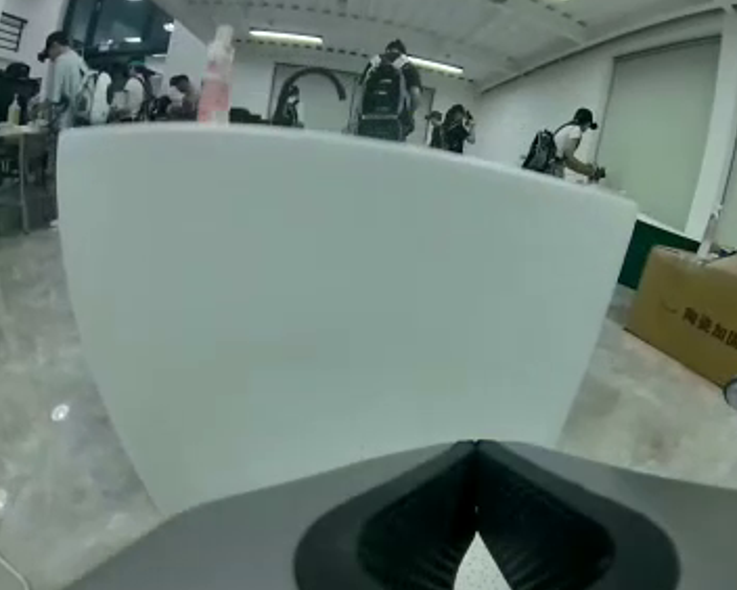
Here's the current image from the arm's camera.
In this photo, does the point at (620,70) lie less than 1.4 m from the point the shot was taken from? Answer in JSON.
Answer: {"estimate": false}
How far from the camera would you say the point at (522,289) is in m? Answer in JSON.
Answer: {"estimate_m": 0.36}
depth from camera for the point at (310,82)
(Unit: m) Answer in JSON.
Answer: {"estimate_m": 5.79}
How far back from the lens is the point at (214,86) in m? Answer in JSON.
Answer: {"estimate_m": 0.53}
